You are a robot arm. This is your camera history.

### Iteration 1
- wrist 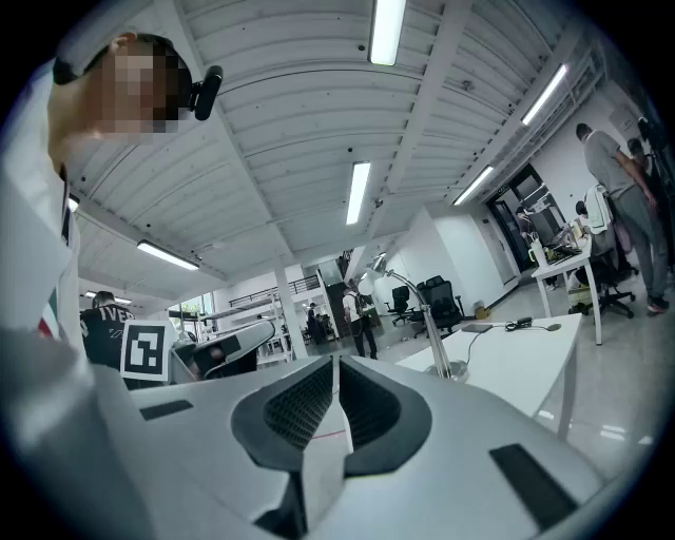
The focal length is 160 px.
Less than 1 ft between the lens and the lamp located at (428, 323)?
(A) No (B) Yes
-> A

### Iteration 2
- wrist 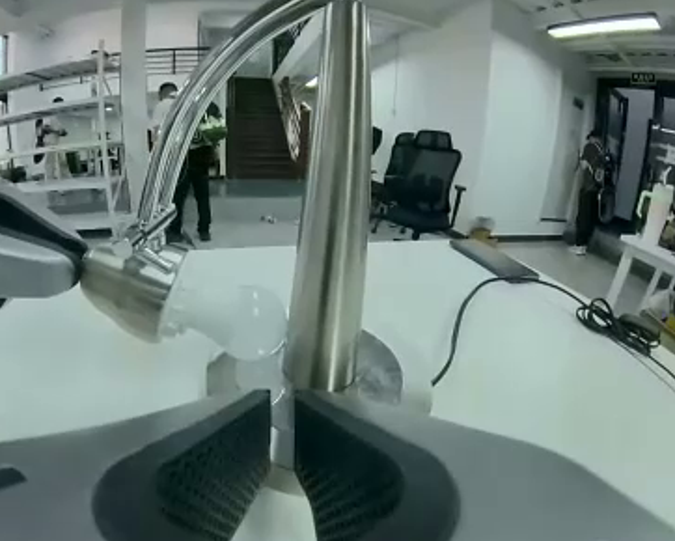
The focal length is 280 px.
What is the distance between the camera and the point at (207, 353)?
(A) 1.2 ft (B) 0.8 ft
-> B
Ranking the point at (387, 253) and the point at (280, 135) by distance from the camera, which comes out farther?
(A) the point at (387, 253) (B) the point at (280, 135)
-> B
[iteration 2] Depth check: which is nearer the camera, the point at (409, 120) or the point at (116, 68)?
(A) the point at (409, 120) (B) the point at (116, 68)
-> B
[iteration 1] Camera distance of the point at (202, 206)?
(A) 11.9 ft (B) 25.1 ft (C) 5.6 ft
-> C
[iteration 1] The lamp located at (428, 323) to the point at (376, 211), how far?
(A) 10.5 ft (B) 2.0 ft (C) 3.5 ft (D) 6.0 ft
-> A
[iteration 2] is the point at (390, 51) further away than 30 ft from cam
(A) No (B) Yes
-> A
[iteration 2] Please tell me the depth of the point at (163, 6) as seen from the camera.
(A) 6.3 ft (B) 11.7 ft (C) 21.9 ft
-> A
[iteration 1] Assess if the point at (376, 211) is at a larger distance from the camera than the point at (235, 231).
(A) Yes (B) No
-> A
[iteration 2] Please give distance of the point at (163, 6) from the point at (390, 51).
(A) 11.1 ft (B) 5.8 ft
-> A
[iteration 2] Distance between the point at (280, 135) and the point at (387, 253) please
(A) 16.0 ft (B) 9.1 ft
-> A
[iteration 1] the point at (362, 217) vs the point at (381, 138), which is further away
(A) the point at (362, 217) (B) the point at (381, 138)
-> A
